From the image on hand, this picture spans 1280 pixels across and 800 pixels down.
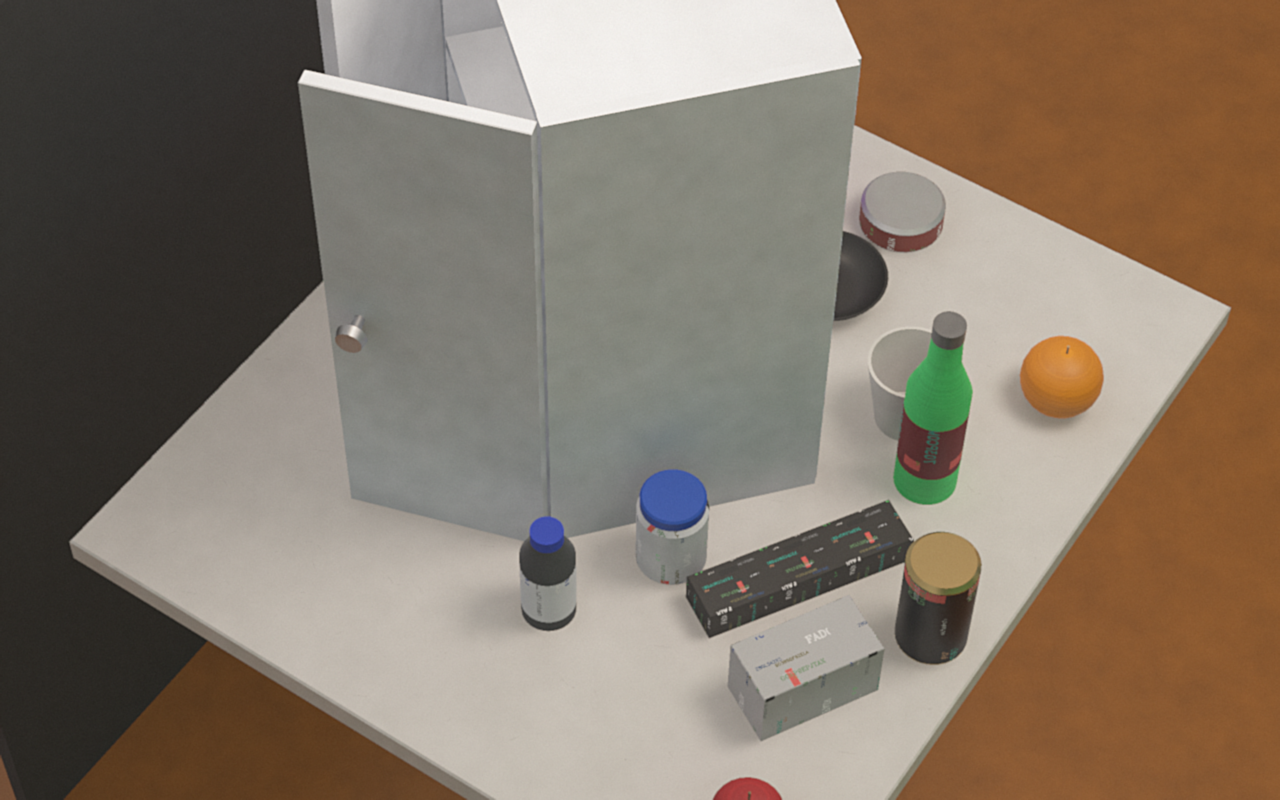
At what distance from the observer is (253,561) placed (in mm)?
2488

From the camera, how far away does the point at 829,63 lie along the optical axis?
2105mm

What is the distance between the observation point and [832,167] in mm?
2193

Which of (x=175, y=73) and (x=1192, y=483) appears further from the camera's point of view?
(x=1192, y=483)

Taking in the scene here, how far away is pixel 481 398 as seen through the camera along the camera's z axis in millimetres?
2344

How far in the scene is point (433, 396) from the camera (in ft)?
7.750

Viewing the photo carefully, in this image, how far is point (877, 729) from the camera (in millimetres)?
2387

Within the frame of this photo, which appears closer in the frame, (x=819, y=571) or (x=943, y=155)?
(x=819, y=571)

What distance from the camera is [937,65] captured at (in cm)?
390.5

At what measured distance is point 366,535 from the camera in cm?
250.7

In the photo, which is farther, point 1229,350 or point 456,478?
point 1229,350

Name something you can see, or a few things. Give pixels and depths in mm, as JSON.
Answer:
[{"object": "box", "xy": [805, 667], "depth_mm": 2343}]

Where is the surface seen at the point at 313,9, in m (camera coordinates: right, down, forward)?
(-0.339, -0.406, 2.822)

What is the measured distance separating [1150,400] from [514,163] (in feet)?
2.646

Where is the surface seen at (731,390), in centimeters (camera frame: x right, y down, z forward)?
(8.1, -0.8, 239.5)

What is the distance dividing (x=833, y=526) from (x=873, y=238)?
1.220 ft

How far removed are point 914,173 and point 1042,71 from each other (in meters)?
1.223

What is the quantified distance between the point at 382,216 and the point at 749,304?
1.080 feet
